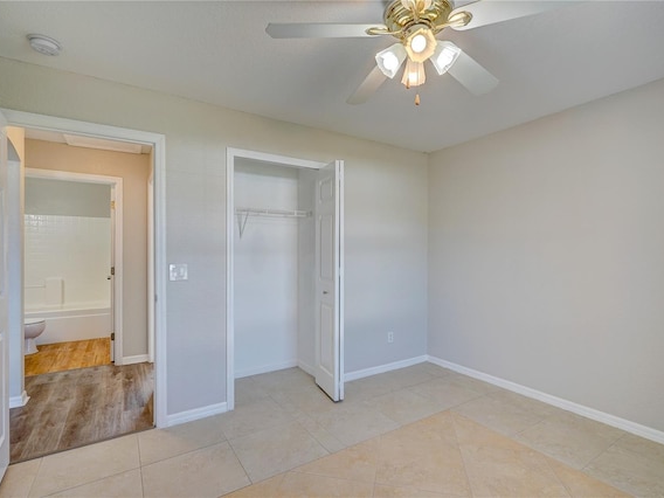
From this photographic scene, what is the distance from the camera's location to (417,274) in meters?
4.13

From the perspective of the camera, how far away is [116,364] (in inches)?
160

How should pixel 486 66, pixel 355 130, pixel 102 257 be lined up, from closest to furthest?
pixel 486 66 → pixel 355 130 → pixel 102 257

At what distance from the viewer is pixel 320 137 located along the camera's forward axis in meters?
3.44

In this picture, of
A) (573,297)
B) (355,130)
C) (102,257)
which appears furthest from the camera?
(102,257)

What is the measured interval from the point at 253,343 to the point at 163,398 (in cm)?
122

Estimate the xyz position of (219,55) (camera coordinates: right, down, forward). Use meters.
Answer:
(-0.69, -1.19, 2.15)

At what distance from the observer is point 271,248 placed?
391 cm

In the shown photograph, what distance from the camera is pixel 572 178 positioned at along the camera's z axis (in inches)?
113

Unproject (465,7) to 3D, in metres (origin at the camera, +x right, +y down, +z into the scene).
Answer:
(0.53, -0.96, 1.37)

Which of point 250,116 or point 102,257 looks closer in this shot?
point 250,116

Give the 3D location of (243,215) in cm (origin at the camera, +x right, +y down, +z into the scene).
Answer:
(-93, -35, 370)

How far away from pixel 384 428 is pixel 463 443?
0.57m

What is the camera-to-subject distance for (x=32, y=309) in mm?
5149

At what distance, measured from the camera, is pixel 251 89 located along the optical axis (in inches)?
102

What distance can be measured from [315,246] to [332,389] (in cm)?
139

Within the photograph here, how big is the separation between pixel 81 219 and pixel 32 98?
3977mm

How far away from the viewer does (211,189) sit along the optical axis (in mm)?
2858

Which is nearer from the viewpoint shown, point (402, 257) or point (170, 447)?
point (170, 447)

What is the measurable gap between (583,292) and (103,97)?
3939 mm

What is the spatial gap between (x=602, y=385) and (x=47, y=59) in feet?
14.8

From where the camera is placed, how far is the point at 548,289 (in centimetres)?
303
